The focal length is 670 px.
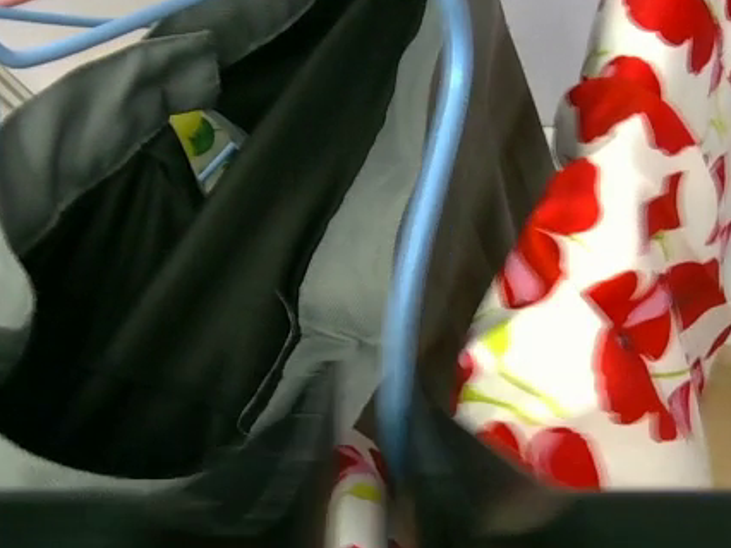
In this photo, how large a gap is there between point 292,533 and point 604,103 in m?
0.194

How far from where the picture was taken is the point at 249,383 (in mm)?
215

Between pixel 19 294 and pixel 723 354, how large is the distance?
1.510ft

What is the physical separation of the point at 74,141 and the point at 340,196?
91 millimetres

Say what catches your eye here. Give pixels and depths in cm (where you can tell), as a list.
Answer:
- blue wire hanger (419, 212)
- grey garment (162, 212): 25.5 cm

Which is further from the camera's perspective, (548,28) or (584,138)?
(548,28)

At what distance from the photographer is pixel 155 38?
0.238 metres

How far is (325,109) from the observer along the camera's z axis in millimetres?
236

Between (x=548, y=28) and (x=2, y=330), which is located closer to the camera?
(x=2, y=330)

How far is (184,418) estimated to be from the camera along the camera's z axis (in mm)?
209

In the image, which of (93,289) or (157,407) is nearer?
(157,407)

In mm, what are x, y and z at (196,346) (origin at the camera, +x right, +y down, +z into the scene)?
(-53, 23, 212)

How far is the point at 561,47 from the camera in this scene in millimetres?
599

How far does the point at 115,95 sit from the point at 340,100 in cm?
7.8

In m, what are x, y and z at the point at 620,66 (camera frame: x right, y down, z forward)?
(0.085, -0.069, 0.223)

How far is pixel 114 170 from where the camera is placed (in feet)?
0.784

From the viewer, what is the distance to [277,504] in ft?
0.235

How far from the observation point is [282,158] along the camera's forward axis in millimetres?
229
